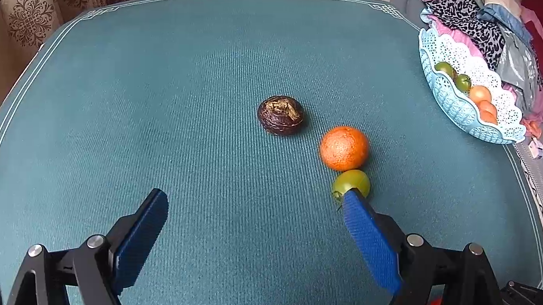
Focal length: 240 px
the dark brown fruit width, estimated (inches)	1.6
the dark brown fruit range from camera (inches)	7.7
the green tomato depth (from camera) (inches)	6.2
